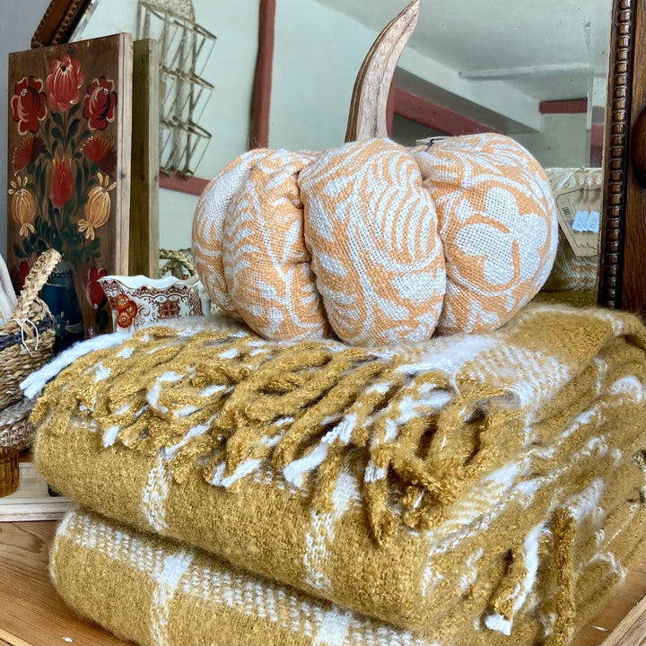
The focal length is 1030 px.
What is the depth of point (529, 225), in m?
0.65
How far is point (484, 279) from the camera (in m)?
0.66
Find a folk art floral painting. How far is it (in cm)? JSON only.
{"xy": [72, 174], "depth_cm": 109.1}
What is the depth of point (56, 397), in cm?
67.2
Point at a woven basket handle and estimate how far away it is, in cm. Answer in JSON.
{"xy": [35, 282], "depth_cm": 94.0}
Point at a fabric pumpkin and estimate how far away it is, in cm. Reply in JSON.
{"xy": [376, 239], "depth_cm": 64.1}
